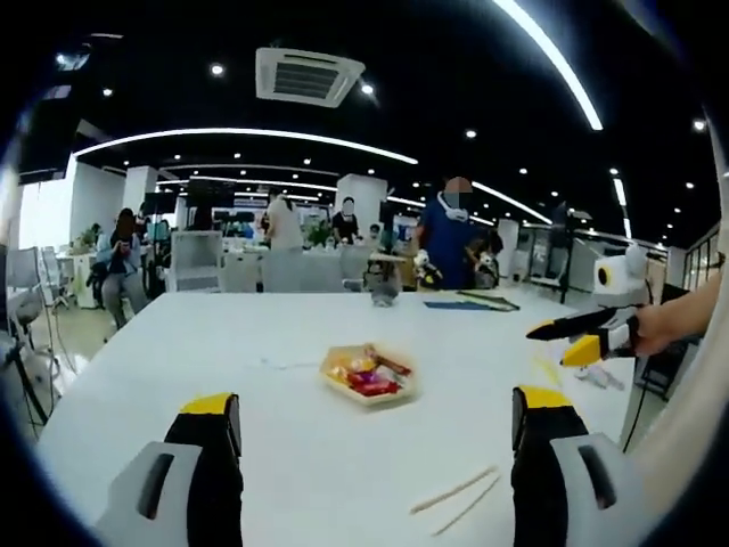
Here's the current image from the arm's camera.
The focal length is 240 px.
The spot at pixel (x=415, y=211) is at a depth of 5789 mm.
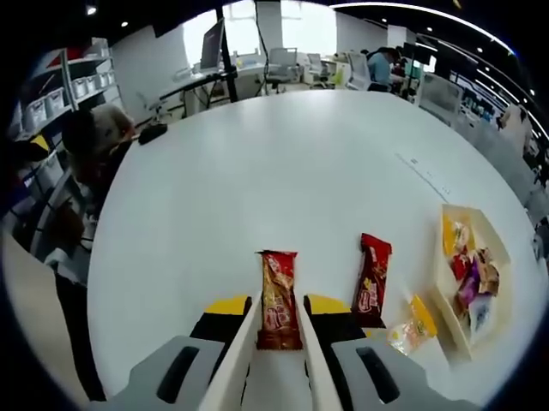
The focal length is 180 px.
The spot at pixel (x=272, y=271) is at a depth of 139 mm.
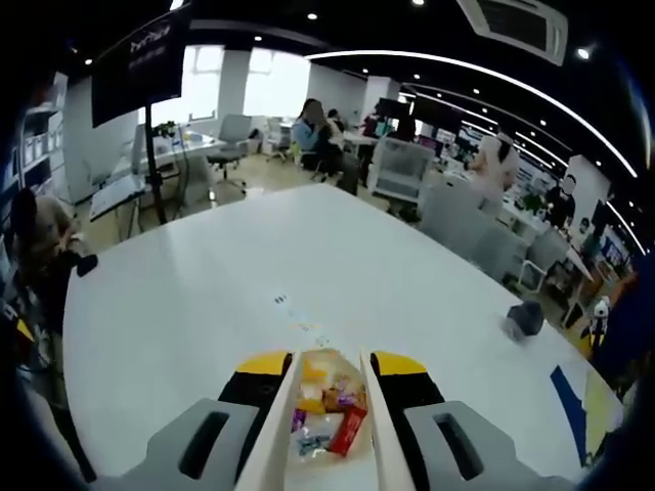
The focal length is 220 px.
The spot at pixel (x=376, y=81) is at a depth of 4646 mm.
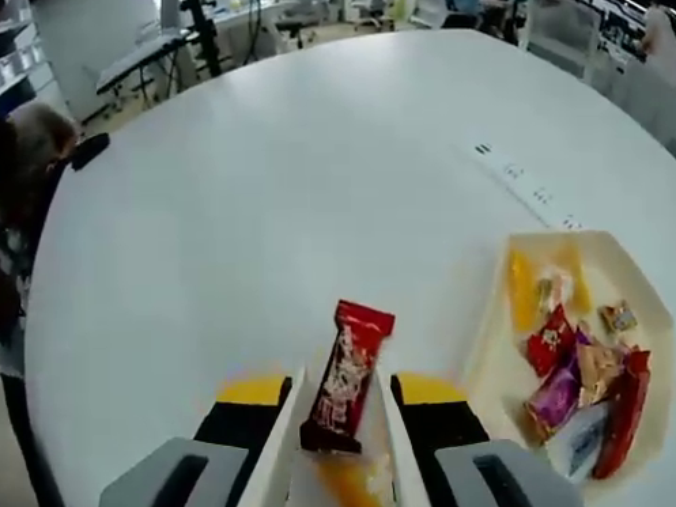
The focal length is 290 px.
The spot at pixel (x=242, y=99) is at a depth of 387 mm.
